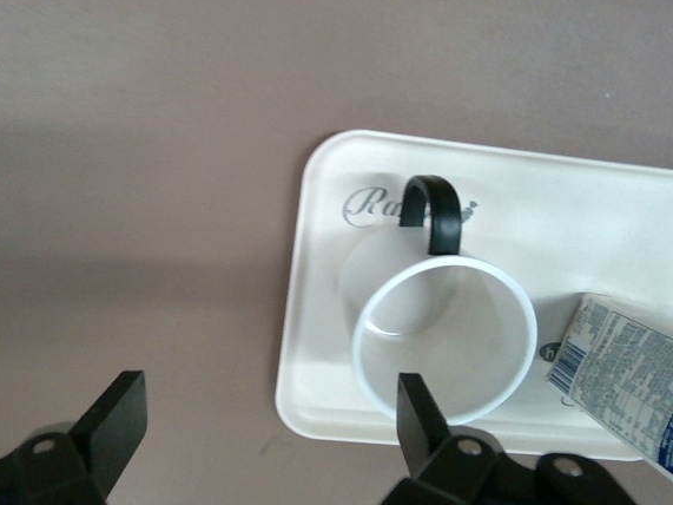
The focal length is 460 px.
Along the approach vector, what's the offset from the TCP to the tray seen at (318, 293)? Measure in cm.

14.4 centimetres.

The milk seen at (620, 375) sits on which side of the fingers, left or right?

Right.

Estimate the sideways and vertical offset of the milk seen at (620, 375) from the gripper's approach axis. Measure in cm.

Right: 20.0 centimetres, down: 3.5 centimetres.

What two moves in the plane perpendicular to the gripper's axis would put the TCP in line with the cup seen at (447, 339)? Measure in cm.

Right: 10.6 centimetres, down: 2.2 centimetres.

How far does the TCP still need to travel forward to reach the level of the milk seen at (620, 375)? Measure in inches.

4.0 inches.

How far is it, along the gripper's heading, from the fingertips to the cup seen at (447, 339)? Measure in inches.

5.2 inches.

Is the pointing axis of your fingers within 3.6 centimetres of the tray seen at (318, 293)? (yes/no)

Yes.

